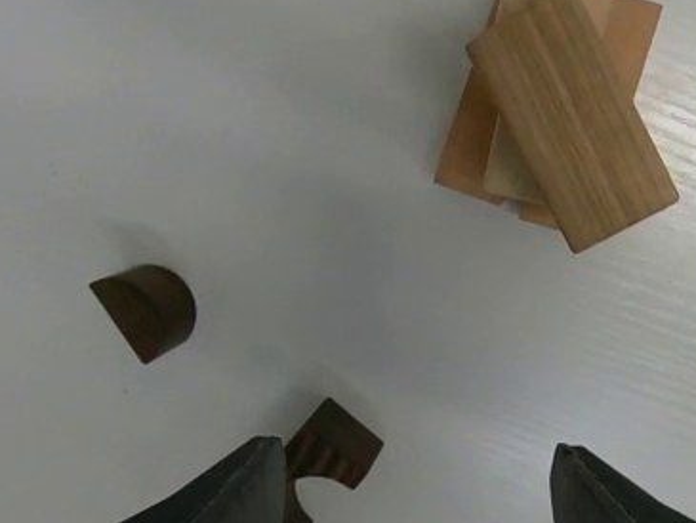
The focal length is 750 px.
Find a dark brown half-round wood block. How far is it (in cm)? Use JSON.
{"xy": [147, 302], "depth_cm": 26.8}
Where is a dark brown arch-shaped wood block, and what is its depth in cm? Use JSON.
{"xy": [332, 447], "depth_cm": 27.1}
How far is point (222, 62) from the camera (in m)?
0.266
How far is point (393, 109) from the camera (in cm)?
26.0
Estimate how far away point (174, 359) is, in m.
0.304
